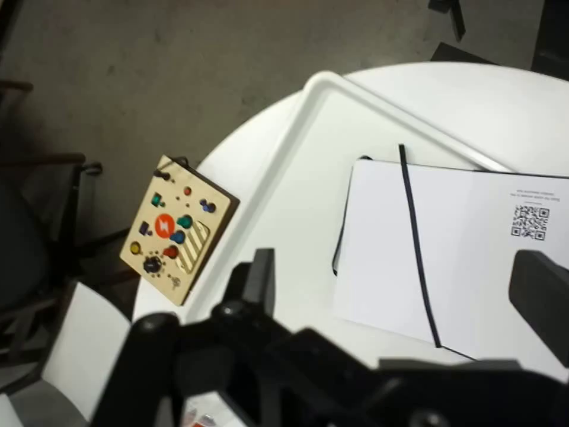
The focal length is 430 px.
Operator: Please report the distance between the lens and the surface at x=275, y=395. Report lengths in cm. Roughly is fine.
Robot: About 10 cm.
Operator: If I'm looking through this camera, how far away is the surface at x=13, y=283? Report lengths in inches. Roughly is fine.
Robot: Depth: 54 in.
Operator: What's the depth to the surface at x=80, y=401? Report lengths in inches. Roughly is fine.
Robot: Approximately 45 in.
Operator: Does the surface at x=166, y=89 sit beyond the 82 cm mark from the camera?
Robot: Yes
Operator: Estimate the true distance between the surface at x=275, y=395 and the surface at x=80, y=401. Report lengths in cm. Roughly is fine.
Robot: Approximately 125 cm.
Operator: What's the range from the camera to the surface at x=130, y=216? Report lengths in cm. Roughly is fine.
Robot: 195 cm or so.
